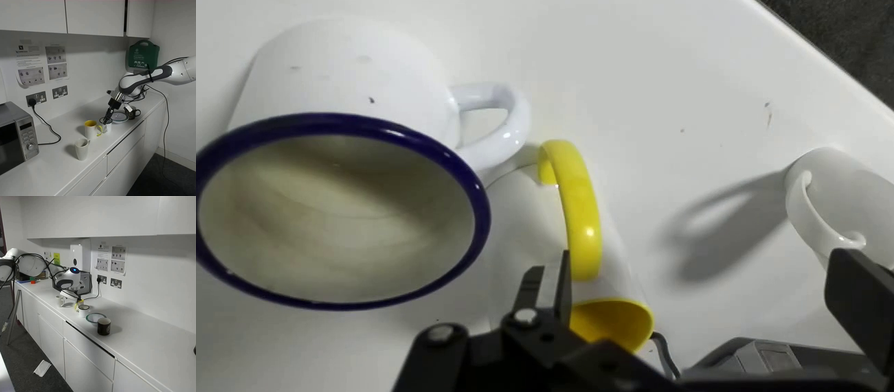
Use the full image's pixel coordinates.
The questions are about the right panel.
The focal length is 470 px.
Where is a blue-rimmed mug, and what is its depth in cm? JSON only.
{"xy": [334, 159], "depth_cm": 21.4}
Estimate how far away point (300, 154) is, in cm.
20.3
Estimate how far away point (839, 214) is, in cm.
29.0
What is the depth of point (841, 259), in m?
0.155
